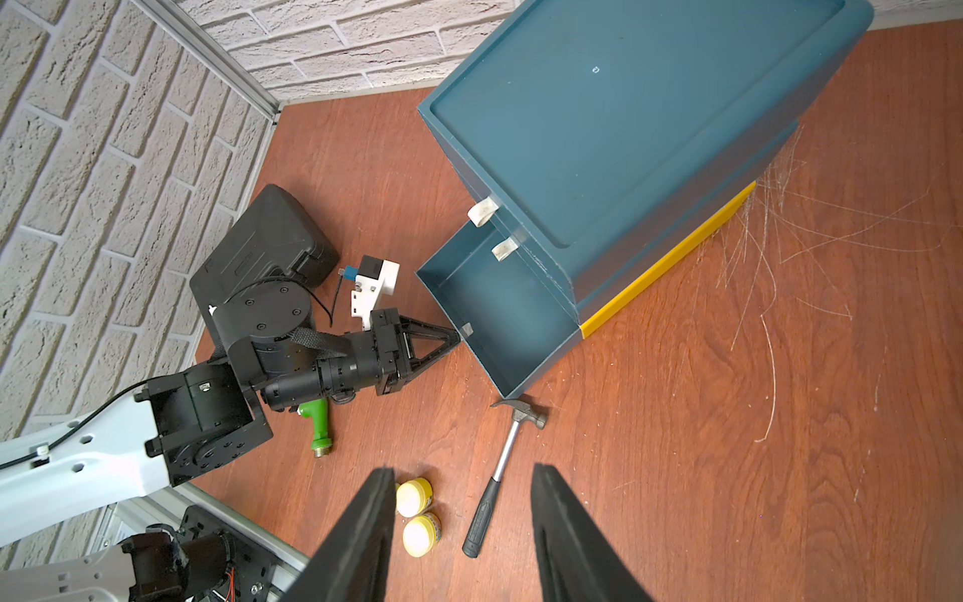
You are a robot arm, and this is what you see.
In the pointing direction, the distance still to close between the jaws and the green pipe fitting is 270 millimetres.
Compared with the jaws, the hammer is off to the right.
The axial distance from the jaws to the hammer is 225 millimetres.
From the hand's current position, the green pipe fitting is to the left.
